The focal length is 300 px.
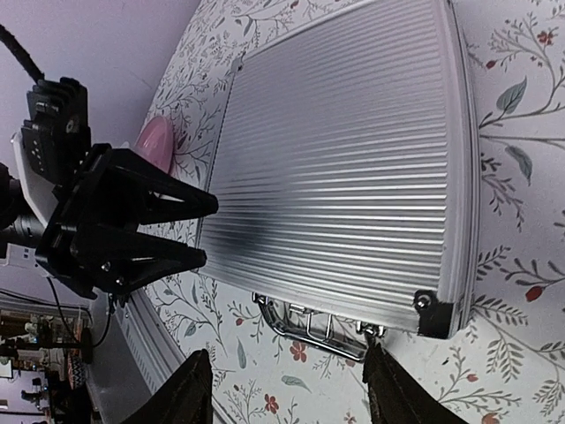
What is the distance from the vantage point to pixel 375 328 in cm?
16.5

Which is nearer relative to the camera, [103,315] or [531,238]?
[531,238]

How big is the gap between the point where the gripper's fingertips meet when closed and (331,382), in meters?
0.134

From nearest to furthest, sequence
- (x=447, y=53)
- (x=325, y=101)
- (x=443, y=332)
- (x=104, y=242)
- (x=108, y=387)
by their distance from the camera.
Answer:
(x=443, y=332) → (x=447, y=53) → (x=104, y=242) → (x=325, y=101) → (x=108, y=387)

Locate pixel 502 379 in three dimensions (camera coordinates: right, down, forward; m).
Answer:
(0.125, 0.096, 0.121)

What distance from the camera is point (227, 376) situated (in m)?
0.276

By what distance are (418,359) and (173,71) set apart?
685 mm

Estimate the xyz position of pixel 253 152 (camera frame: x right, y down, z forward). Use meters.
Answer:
(-0.022, -0.042, 0.215)

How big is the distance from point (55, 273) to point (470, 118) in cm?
25.5

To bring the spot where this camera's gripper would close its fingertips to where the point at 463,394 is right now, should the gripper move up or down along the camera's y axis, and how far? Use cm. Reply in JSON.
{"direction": "down", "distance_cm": 5.8}

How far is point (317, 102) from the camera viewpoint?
0.592ft

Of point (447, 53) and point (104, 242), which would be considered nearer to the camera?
point (447, 53)

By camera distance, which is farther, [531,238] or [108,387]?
[108,387]

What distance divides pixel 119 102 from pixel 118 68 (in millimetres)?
88

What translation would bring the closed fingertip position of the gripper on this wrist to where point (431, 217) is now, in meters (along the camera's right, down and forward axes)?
(0.062, -0.049, 0.026)

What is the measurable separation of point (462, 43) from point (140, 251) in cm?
22.5

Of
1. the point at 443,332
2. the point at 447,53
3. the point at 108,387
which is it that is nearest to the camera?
the point at 443,332

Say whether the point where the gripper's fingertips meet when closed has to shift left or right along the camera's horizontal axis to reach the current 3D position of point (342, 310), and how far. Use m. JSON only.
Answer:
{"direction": "right", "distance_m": 0.027}

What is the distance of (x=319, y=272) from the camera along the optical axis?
15.4 cm

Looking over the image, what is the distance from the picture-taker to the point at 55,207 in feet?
0.524

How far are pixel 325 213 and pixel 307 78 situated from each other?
3.83 inches

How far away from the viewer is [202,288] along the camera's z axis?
334mm

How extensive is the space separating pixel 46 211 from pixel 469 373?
28.0 cm

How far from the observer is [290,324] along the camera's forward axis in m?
0.235

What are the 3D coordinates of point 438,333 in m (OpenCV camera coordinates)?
(0.063, 0.051, 0.106)

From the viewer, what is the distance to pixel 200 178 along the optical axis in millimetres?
387

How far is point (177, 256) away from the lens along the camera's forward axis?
0.550 feet
